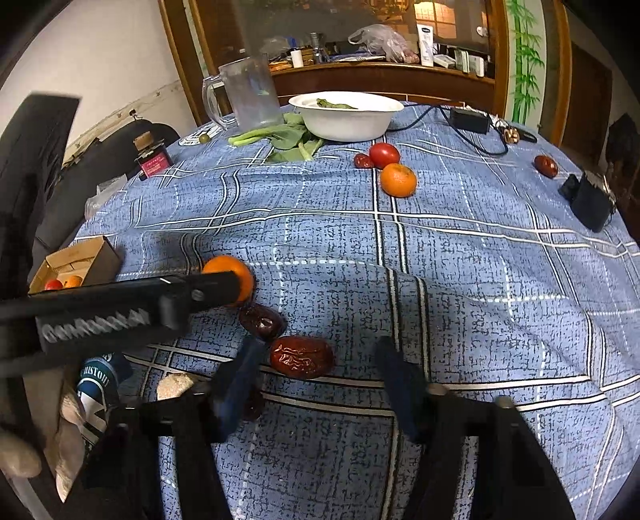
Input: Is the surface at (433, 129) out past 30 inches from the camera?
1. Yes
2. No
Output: 2
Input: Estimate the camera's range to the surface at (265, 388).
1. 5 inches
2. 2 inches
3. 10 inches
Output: 1
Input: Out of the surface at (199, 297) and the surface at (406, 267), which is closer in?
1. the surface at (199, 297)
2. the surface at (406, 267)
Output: 1
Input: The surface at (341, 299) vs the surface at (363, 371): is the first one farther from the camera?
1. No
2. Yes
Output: 2
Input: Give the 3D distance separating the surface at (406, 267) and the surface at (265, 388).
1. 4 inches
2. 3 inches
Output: 1
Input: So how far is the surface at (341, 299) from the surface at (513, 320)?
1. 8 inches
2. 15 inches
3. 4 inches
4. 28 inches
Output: 3
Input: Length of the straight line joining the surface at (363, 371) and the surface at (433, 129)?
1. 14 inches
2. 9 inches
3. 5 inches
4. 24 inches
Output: 1
